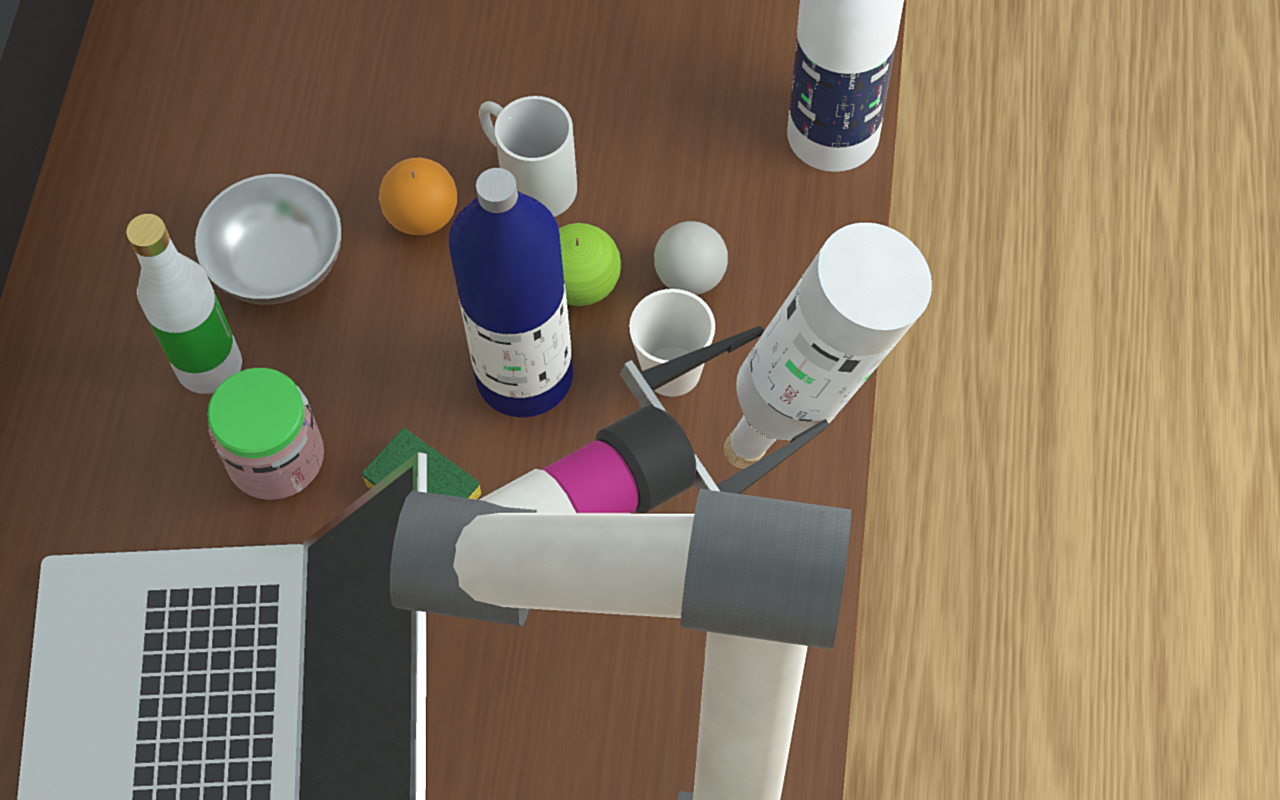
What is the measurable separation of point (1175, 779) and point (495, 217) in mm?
1267

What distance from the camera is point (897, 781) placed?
7.466 ft

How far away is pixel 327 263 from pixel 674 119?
1.204 ft

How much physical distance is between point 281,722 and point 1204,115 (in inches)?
67.51

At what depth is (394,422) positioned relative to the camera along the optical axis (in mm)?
1687

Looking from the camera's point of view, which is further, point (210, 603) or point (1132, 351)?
point (1132, 351)

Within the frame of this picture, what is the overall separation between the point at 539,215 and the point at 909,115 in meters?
1.334

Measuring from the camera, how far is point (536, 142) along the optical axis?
1.782 meters

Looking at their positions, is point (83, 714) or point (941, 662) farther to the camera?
point (941, 662)

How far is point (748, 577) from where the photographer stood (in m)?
1.000

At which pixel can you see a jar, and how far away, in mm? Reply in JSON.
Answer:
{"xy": [265, 433], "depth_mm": 1575}

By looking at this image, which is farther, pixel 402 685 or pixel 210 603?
pixel 210 603

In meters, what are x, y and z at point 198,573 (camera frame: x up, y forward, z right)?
(-0.147, 1.613, -0.375)

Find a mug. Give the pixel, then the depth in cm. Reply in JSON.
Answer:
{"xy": [535, 138], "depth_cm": 177.6}

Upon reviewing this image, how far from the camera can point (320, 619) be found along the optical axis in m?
1.558

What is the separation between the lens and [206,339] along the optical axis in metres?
1.625

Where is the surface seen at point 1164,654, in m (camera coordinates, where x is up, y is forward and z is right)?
(-0.314, 2.341, 0.646)

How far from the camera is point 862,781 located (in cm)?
227.6

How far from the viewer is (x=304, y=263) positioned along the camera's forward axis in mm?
1756
